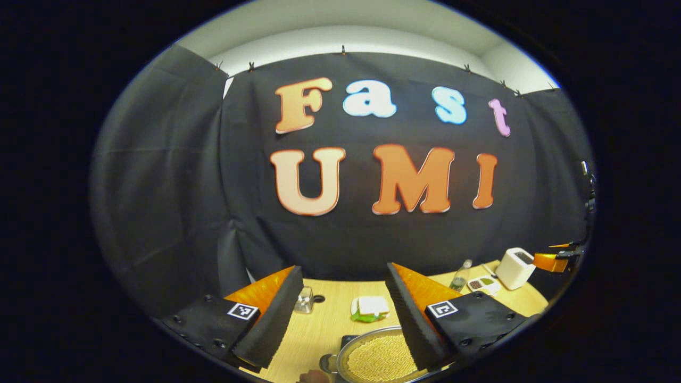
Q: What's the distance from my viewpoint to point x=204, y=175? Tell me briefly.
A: It's roughly 60.0cm from the lens.
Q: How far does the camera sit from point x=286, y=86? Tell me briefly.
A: 66.0cm.
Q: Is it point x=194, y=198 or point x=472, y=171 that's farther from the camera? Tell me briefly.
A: Point x=472, y=171, I'd say.
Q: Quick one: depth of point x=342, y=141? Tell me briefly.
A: Depth: 66.4cm.
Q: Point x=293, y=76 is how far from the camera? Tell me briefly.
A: Point x=293, y=76 sits about 65.1cm away.
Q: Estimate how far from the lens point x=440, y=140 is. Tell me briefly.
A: The camera is 59.8cm from point x=440, y=140.
